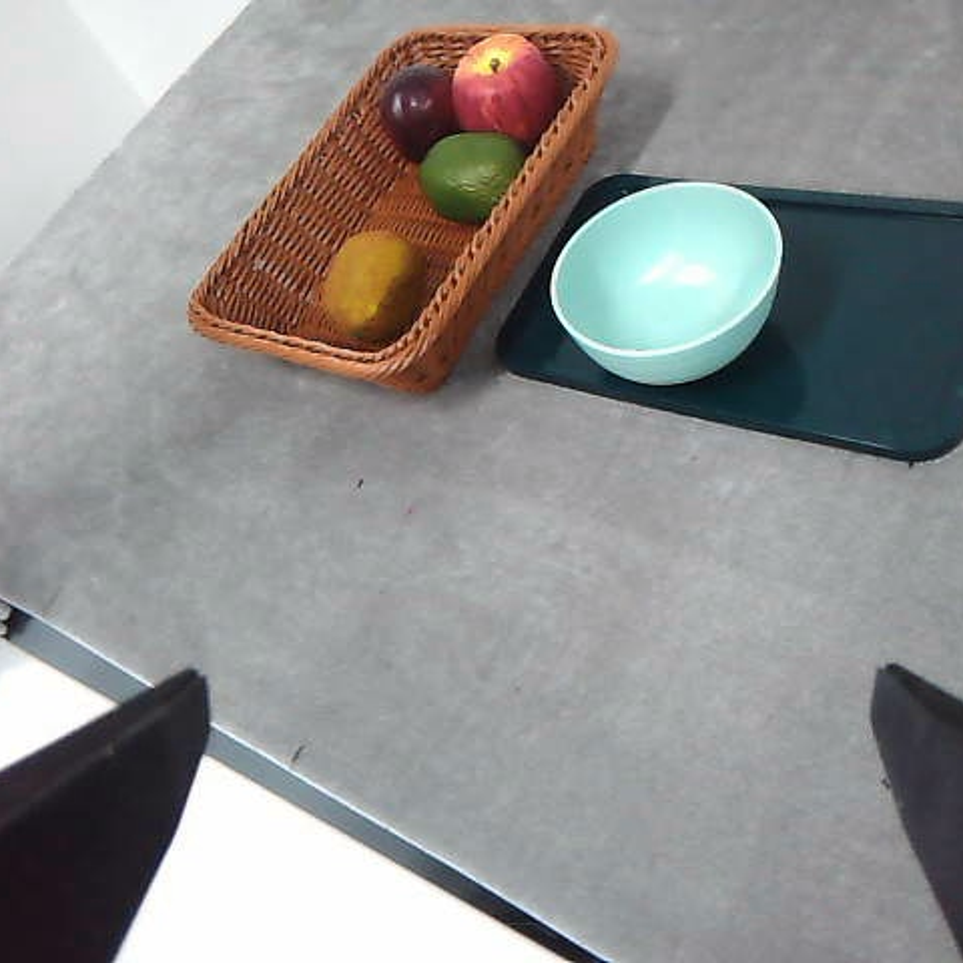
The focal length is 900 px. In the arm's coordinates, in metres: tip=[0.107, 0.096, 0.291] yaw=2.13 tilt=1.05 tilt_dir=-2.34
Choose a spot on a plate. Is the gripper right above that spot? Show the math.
Plate: pixel (905, 303)
Spot straight below the gripper: below the picture
Offset right in the picture ≈ 0.097 m
Offset up in the picture ≈ 0.306 m
Picture right, in the arm's axes = (cos(yaw), sin(yaw)) = (cos(2.13), sin(2.13)) = (-0.531, 0.848)
Picture up, in the arm's axes = (-sin(yaw), cos(yaw)) = (-0.848, -0.531)
Move = offset right × picture right + offset up × picture up = 0.097 × (-0.531, 0.848) + 0.306 × (-0.848, -0.531) = (-0.311, -0.080) m
Goal = tip + move = (0.107, 0.096) + (-0.311, -0.080) = (-0.204, 0.016) m
Length of the move = √((-0.311)² + (-0.080)²) = 0.321 m
Lined up (within 0.02 m)? 0.321 ≥ 0.02, so no
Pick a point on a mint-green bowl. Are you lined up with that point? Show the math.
Mint-green bowl: pixel (667, 281)
Spot straight below the gripper: below the picture
Offset right in the picture ≈ -0.022 m
Offset up in the picture ≈ 0.351 m
Picture right, in the arm's axes = (cos(yaw), sin(yaw)) = (cos(2.13), sin(2.13)) = (-0.531, 0.848)
Picture up, in the arm's axes = (-sin(yaw), cos(yaw)) = (-0.848, -0.531)
Move = offset right × picture right + offset up × picture up = -0.022 × (-0.531, 0.848) + 0.351 × (-0.848, -0.531) = (-0.286, -0.205) m
Goal = tip + move = (0.107, 0.096) + (-0.286, -0.205) = (-0.179, -0.109) m
Length of the move = √((-0.286)² + (-0.205)²) = 0.352 m
Lined up (within 0.02 m)? 0.352 ≥ 0.02, so no
